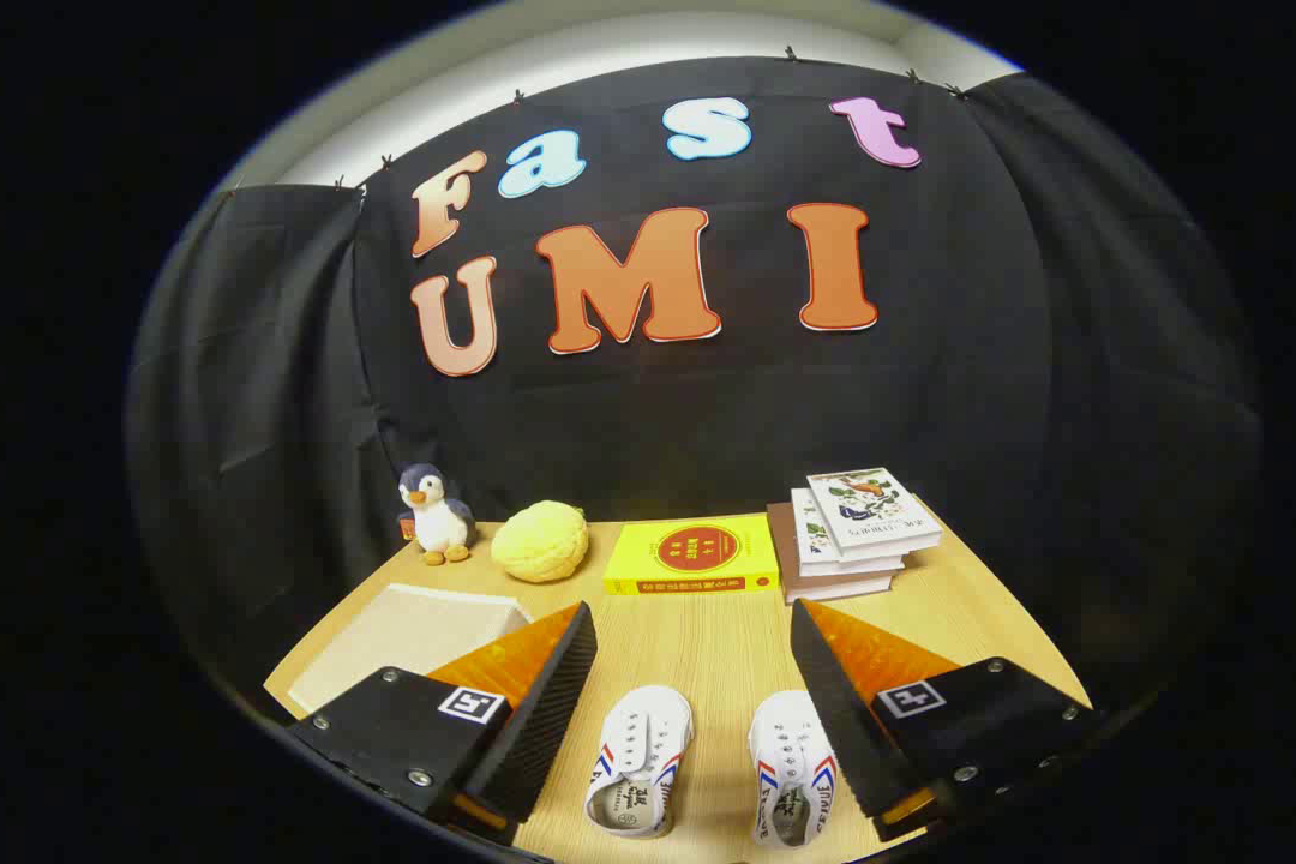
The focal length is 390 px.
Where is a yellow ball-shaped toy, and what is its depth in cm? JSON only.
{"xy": [541, 538], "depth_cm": 57.3}
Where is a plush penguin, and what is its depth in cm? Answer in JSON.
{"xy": [445, 523], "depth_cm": 65.7}
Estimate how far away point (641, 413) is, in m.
0.821
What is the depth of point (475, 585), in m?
0.573
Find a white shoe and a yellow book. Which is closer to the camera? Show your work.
White shoe: at (648, 724), depth ≈ 27.1 cm
Yellow book: at (691, 556), depth ≈ 57.5 cm
Depths: 27.1 < 57.5
Closer: white shoe
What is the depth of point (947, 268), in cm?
63.2
